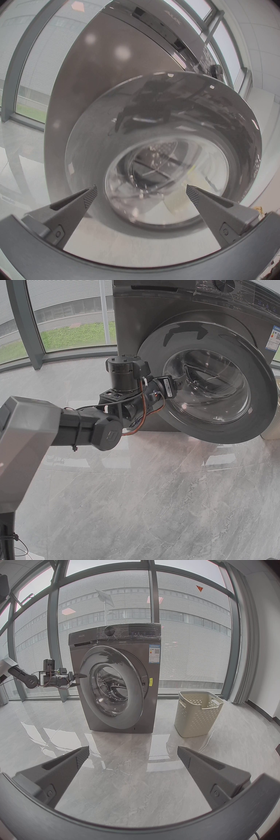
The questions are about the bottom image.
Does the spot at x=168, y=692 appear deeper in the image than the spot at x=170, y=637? yep
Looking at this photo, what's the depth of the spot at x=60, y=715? 98.4 centimeters
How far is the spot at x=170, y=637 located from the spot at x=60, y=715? 179.9 centimeters
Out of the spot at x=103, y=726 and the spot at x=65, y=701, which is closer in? the spot at x=103, y=726
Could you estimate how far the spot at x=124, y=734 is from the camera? 82.0 centimeters
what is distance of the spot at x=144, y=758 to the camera 61.8 centimeters
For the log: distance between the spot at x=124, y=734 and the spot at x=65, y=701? 128.0 centimeters
